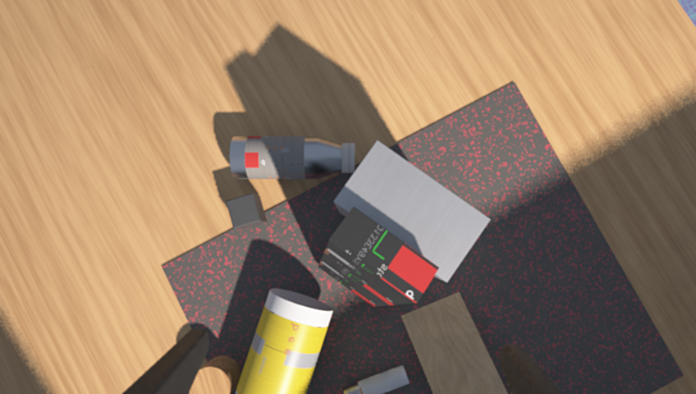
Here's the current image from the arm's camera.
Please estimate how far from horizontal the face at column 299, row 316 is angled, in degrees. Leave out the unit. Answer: 9
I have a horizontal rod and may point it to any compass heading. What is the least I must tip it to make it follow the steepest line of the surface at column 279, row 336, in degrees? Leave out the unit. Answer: 12
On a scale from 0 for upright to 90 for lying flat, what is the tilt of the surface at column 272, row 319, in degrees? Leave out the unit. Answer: 56
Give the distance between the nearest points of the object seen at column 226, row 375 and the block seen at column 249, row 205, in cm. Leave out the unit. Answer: 13.2
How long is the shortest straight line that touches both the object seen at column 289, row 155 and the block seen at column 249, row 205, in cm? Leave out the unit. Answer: 1.6
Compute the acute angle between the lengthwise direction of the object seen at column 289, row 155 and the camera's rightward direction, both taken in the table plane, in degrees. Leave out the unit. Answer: 0
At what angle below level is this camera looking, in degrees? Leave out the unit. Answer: 85
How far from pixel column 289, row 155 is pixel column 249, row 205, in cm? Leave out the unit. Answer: 6.4
